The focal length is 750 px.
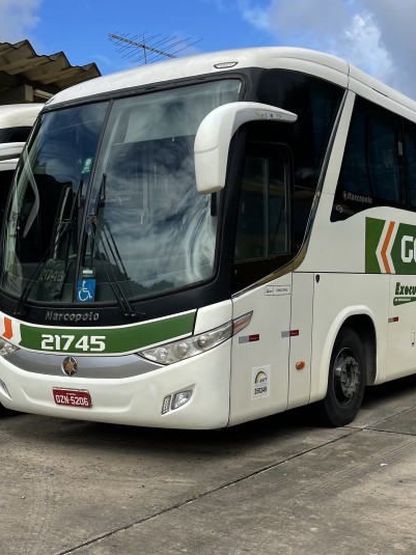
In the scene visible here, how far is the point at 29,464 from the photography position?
5922 millimetres

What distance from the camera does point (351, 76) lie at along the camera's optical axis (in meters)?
7.13

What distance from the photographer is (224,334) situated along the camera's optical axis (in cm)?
539

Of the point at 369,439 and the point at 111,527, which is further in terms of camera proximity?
the point at 369,439

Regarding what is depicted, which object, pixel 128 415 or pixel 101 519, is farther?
pixel 128 415

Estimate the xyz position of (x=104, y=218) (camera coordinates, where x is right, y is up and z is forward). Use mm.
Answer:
(-798, 456, 5828)

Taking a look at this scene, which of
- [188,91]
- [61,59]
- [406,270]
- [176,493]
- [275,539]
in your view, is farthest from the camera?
[61,59]

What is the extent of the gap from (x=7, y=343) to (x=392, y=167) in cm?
435

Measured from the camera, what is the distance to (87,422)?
7523 millimetres

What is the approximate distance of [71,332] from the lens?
5.77 meters

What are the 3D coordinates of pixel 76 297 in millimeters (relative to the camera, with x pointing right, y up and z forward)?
(-1013, -153, 5820)

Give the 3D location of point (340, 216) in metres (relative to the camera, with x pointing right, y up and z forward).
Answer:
(1.23, 0.57, 6.84)

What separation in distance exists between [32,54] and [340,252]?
6.10m

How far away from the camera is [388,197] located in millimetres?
7774

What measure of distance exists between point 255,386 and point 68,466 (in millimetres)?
1577

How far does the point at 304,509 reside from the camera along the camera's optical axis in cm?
465

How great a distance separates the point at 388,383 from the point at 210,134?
6547 mm

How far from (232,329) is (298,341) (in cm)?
96

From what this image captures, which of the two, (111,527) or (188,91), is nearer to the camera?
(111,527)

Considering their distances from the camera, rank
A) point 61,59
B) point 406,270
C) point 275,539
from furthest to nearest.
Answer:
point 61,59, point 406,270, point 275,539

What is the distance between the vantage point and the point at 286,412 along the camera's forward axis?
7625 millimetres

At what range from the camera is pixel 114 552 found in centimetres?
402

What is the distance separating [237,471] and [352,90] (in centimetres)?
375
